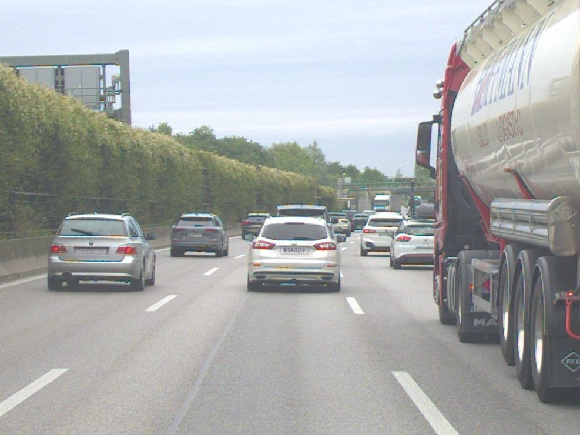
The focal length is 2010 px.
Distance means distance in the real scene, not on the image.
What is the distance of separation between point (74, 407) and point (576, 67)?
461 cm

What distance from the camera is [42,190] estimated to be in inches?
2020

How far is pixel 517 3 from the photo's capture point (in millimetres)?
20143

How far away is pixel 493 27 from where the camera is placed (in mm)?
23105

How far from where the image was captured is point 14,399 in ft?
53.0

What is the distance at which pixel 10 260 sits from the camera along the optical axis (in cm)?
4235

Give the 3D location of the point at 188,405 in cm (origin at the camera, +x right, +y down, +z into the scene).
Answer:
(-80, 146, 1578)

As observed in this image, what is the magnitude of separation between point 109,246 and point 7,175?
33.3 feet

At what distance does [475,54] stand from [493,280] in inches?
179

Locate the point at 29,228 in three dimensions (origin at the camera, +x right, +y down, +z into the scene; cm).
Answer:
(-631, 27, 4869)

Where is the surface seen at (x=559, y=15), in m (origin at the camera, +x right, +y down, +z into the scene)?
(2.41, -1.79, 17.97)

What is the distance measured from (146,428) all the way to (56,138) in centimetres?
3842

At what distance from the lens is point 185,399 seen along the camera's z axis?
16326mm

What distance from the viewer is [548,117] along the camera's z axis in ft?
55.5

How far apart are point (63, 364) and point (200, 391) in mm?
3127

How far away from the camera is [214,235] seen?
65611 millimetres

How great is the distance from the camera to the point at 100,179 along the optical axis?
61.2 metres
